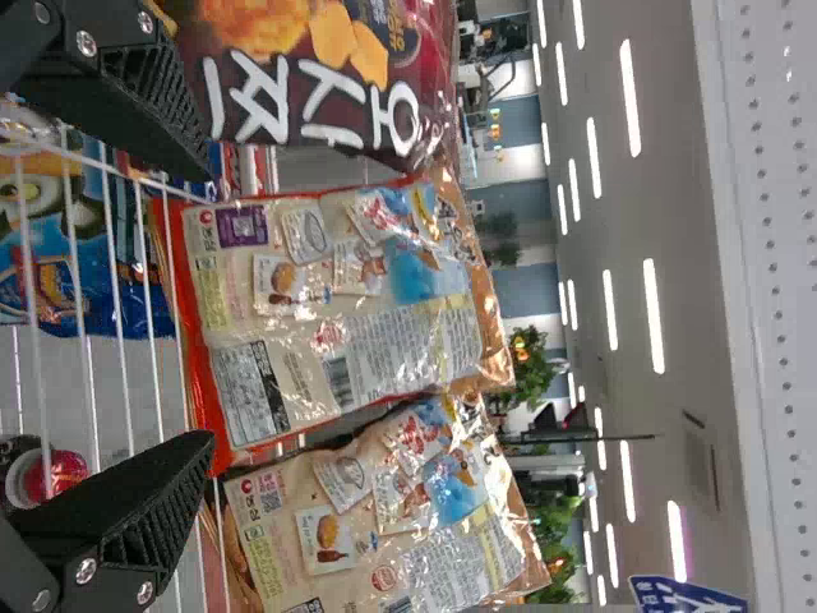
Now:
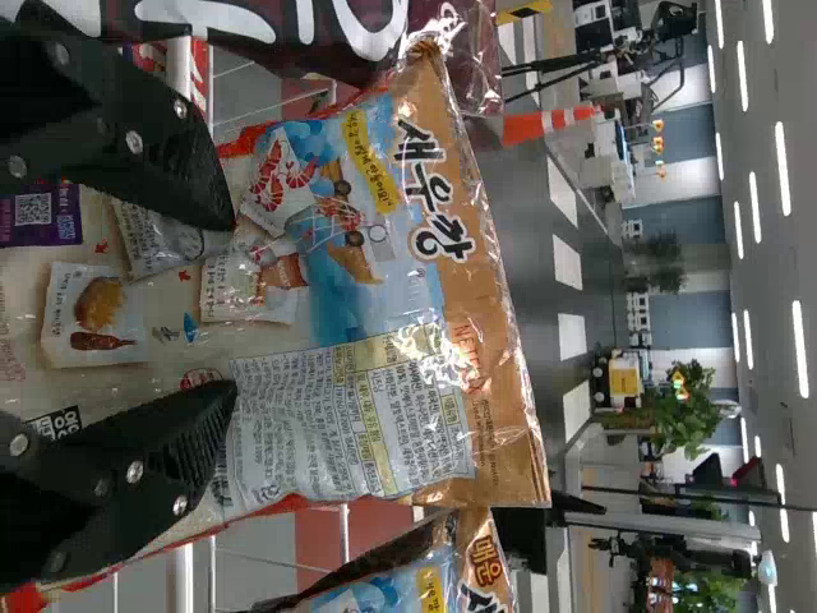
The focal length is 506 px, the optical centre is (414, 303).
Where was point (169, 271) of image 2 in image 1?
[317, 262]
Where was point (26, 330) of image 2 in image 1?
[248, 290]
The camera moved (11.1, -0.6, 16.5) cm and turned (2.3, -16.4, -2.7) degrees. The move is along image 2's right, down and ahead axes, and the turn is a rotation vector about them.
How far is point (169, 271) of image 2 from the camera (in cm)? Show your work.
Same point in image 1: (317, 262)
Lens distortion: small
Corrected for the turn = (317, 262) rotated by (-2.3, 16.4, 2.7) degrees = (465, 282)
Shift in x = 465 - 169 = 296 px
Pixels from centre = 465 - 414 = 51 px
Depth = (focal length * move right - pixels from centre * move ahead) / shift = (506 * 11.1 - 51 * 16.5) / 296 = (5616.6 - 841.5) / 296 = 4775.1 / 296 = 16.1 cm
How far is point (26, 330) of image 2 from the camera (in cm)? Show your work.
Same point in image 1: (248, 290)
Lens distortion: small
Corrected for the turn = (248, 290) rotated by (-2.3, 16.4, 2.7) degrees = (399, 306)
Shift in x = 399 - 26 = 373 px
Pixels from centre = 399 - 414 = -15 px
Depth = (focal length * move right - pixels from centre * move ahead) / shift = (506 * 11.1 - (-15) * 16.5) / 373 = (5616.6 - (-247.5)) / 373 = 5864.1 / 373 = 15.7 cm
